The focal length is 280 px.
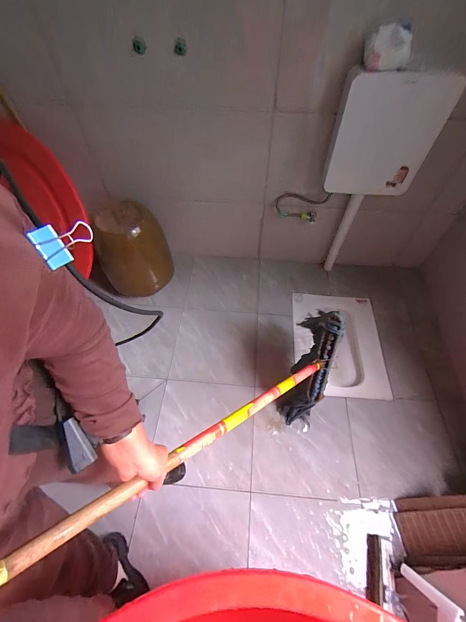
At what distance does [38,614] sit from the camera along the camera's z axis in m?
0.907

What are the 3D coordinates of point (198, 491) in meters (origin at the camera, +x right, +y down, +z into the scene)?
(-0.129, 0.682, 1.053)

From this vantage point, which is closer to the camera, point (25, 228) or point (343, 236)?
point (25, 228)

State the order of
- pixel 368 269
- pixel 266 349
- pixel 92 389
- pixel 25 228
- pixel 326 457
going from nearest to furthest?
pixel 25 228 → pixel 92 389 → pixel 326 457 → pixel 266 349 → pixel 368 269

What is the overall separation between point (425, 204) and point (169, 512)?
1.700 m

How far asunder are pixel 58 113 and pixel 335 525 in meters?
2.114

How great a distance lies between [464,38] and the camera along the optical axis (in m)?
0.761

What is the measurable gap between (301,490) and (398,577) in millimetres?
351

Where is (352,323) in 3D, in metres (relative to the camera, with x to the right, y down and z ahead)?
(0.651, 0.067, 1.518)

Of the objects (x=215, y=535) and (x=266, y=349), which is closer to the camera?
(x=215, y=535)

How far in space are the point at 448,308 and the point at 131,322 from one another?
5.100 feet

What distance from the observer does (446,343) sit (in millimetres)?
1296

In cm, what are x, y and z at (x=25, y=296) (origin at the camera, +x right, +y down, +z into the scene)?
(-13.0, -0.9, 17.5)

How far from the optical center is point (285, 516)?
3.334 ft

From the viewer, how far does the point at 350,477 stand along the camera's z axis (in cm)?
107.6

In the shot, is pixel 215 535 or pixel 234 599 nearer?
pixel 234 599

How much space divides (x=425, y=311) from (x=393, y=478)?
2.576 ft

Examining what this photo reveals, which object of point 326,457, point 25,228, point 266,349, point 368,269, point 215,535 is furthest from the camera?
point 368,269

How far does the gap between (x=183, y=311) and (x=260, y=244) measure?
59.8 centimetres

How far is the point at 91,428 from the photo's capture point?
37.6 centimetres

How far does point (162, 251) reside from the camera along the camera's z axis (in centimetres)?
150.5

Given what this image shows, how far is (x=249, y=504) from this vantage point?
102.9 cm

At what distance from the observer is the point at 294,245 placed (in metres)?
1.586
